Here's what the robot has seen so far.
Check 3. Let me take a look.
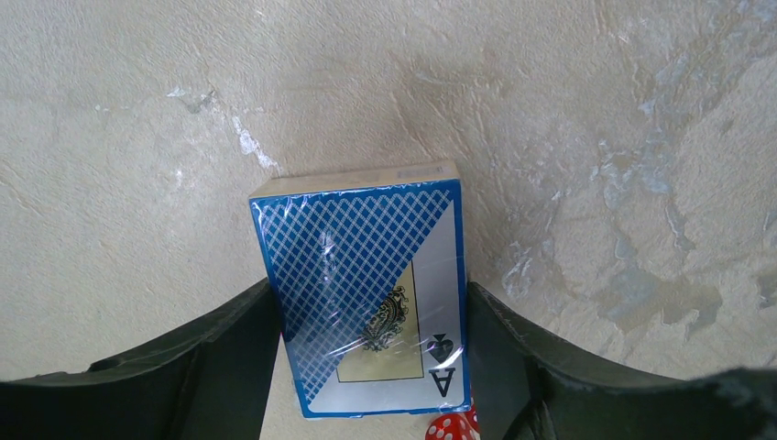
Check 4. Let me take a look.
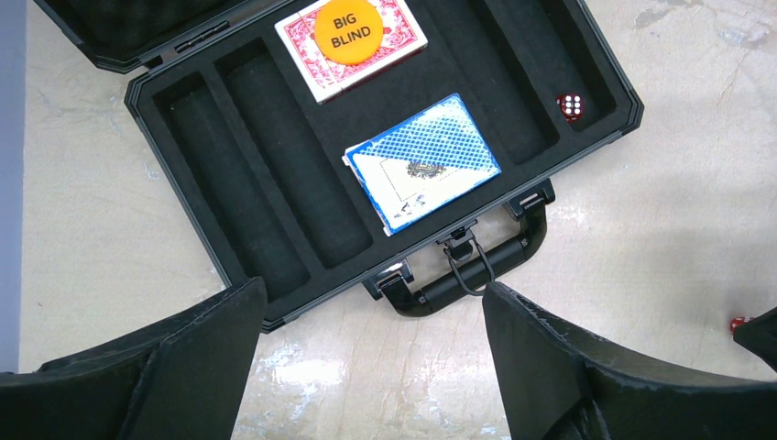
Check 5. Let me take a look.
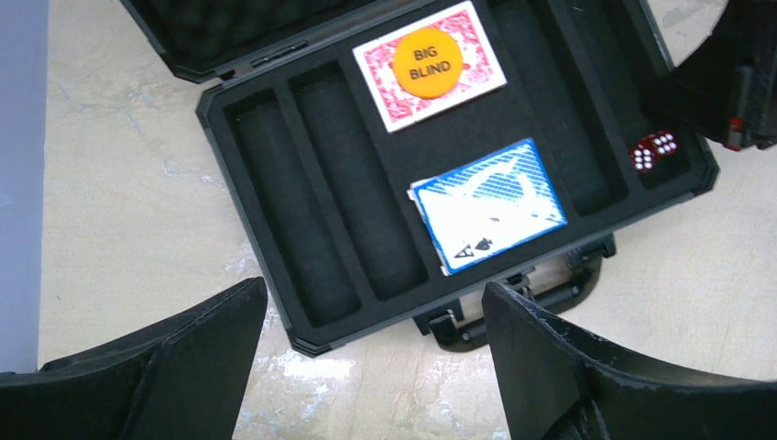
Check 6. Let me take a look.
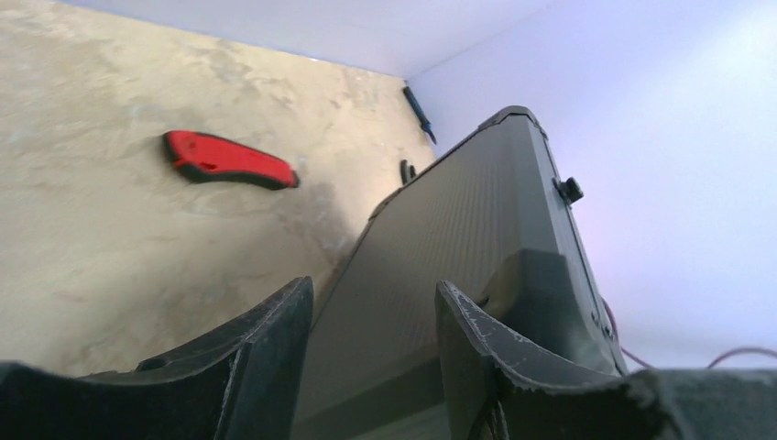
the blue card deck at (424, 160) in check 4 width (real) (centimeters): 9.1
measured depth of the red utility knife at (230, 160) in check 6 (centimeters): 33.2
